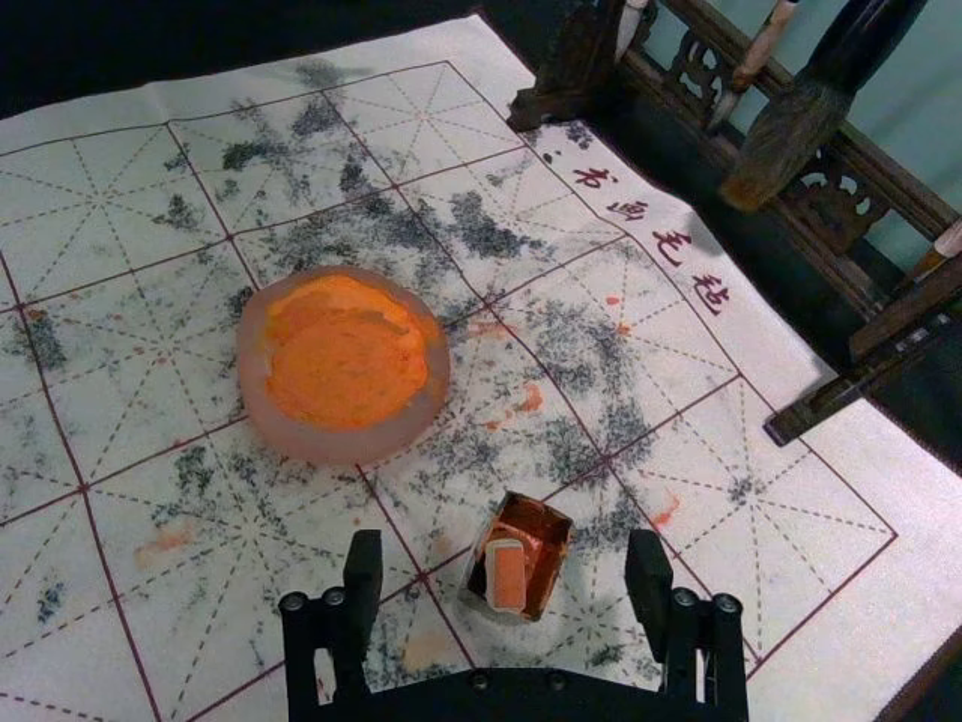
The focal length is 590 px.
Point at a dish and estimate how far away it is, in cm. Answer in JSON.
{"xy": [338, 444], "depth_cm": 24.7}
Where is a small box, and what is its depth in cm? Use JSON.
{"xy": [550, 527], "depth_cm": 21.4}
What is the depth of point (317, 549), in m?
0.233
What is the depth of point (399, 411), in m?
0.256
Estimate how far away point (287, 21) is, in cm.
41.8
